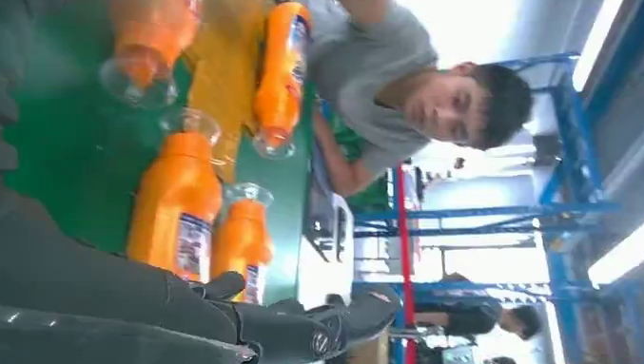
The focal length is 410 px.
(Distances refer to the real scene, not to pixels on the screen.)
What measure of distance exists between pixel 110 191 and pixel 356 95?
0.684m

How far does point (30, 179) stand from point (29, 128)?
37 mm

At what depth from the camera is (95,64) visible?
0.352m

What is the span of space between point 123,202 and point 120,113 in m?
0.085

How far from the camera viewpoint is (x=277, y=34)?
0.703 m

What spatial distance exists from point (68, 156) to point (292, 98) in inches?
15.47

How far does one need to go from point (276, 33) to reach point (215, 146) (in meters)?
0.276

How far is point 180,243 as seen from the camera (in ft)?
1.150

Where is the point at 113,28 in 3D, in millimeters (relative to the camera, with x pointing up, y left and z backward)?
(141, 190, -366)

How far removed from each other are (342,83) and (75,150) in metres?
0.696

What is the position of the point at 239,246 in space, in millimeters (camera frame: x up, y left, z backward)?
(-76, 98, -476)

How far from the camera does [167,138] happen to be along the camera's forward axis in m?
0.405

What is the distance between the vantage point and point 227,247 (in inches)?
18.58

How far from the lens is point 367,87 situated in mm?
934

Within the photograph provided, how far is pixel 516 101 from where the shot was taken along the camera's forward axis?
0.759 m

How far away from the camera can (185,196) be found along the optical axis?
1.214 feet

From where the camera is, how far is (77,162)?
0.325 metres

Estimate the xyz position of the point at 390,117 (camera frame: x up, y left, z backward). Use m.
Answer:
(0.149, -0.155, -0.964)
